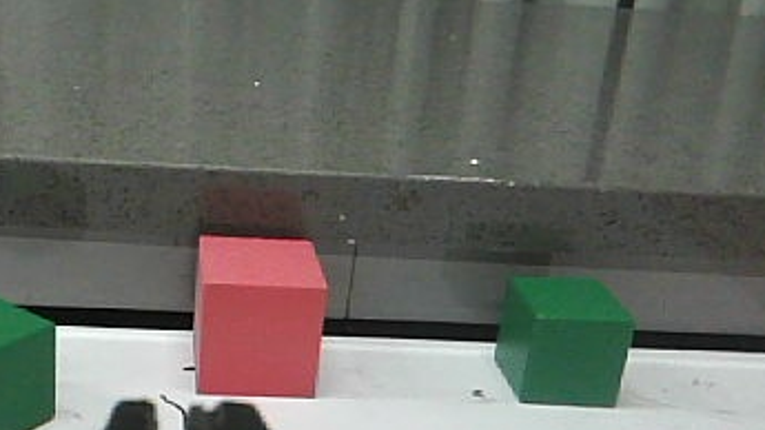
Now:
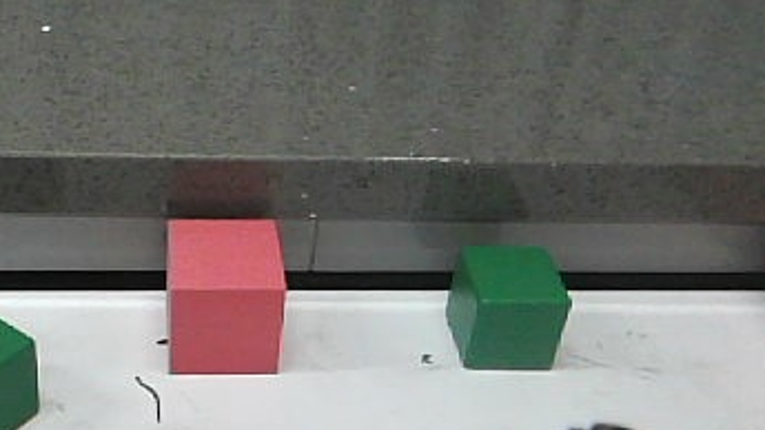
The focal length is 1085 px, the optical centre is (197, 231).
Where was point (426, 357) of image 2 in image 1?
[478, 392]
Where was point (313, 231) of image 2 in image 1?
[350, 266]
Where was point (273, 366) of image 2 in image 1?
[311, 388]
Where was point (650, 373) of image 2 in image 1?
[725, 413]
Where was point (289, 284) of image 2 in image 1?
[324, 328]
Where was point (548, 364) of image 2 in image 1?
[612, 402]
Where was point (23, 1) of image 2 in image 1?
[54, 71]
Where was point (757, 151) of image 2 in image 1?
out of view
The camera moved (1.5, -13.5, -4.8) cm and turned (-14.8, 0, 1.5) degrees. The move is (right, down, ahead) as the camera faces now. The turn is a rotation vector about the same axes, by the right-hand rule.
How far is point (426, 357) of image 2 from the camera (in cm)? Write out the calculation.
Match in image 1: (478, 392)
Lens distortion: small
Without the rotation = (478, 392) rotated by (14.8, 0, -1.5) degrees = (477, 103)
Disparity in y = 103 - 357 = -254 px
Pixels from centre = 103 - 231 = -128 px
Depth = (focal length * move down - pixels from centre * move ahead) / disparity = (1085 * (-13.5) - (-128) * (-4.8)) / (-254) = (-14647.5 - 614.4) / (-254) = -15261.9 / (-254) = 60.1 cm
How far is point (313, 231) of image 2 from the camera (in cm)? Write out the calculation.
Match in image 1: (350, 266)
Lens distortion: small
Without the rotation = (350, 266) rotated by (14.8, 0, -1.5) degrees = (351, -23)
Disparity in y = -23 - 231 = -254 px
Pixels from centre = -23 - 231 = -254 px
Depth = (focal length * move down - pixels from centre * move ahead) / disparity = (1085 * (-13.5) - (-254) * (-4.8)) / (-254) = (-14647.5 - 1219.2) / (-254) = -15866.7 / (-254) = 62.5 cm
